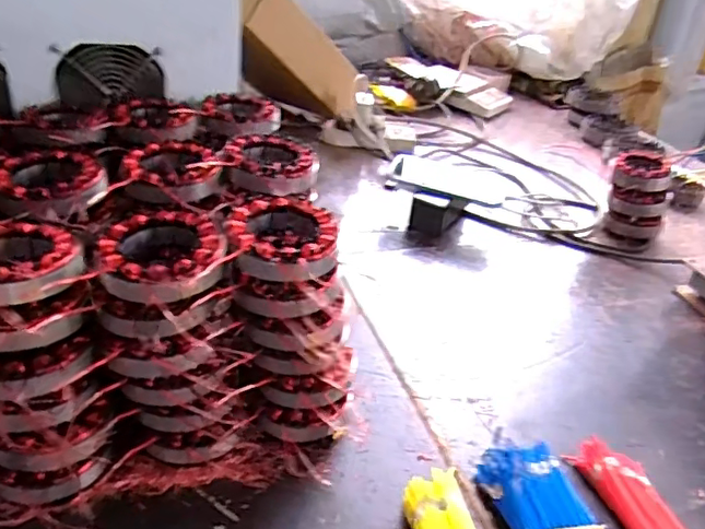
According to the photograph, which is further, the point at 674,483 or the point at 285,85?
the point at 285,85

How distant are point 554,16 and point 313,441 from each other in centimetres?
147.5

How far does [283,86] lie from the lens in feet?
3.677

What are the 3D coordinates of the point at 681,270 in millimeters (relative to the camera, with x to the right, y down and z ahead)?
(457, 8, 864)

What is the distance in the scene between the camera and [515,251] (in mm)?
900

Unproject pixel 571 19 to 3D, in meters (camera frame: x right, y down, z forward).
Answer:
(0.568, -0.638, 1.615)

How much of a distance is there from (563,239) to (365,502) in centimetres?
57.0

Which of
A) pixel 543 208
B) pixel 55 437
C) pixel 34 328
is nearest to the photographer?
pixel 34 328

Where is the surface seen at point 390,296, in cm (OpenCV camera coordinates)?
(4.6, 3.9, 74.9)

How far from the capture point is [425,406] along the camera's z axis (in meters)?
0.589

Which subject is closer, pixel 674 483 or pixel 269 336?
pixel 269 336

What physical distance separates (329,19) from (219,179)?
3.600 feet

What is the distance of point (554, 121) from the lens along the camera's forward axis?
4.682ft

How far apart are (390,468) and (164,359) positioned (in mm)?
211

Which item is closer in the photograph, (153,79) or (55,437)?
(55,437)

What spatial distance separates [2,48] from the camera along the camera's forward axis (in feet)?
2.102

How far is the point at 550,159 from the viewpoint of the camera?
1.218 meters

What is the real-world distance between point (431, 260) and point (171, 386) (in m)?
0.459

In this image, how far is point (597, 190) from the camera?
1.112m

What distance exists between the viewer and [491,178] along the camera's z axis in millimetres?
1116

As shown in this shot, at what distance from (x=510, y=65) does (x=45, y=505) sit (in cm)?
146.7

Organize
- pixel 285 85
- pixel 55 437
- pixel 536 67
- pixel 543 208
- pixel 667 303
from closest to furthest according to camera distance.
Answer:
pixel 55 437
pixel 667 303
pixel 543 208
pixel 285 85
pixel 536 67

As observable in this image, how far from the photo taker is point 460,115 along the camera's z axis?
1355 millimetres
